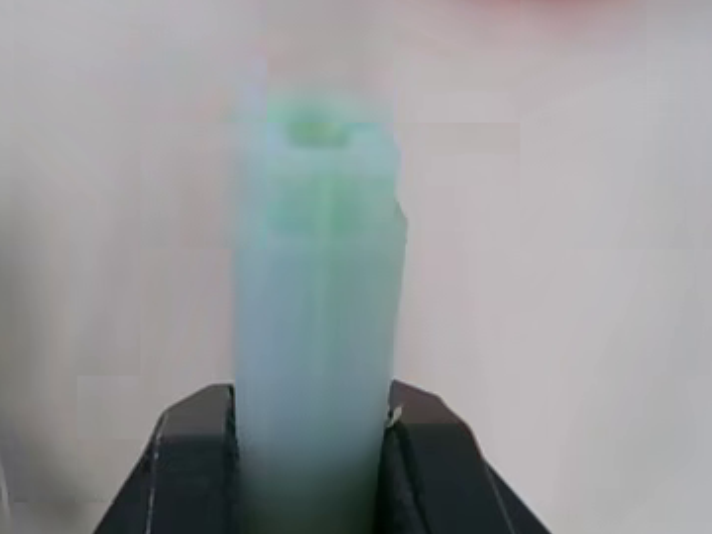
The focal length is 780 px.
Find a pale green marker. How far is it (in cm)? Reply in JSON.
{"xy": [321, 230], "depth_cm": 6.9}
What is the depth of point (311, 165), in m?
0.07
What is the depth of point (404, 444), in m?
0.08
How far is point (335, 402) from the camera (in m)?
0.07
